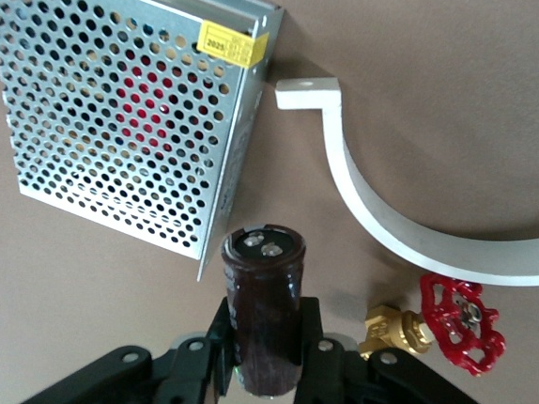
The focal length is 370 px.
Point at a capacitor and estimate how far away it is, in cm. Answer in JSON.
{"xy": [263, 306], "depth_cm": 12.0}
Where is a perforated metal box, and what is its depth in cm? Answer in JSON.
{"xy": [121, 104], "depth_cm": 14.1}
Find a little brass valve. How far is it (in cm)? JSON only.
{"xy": [441, 321], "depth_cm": 16.5}
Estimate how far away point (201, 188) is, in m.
0.153
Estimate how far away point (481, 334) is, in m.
0.176
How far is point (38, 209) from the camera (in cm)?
23.8
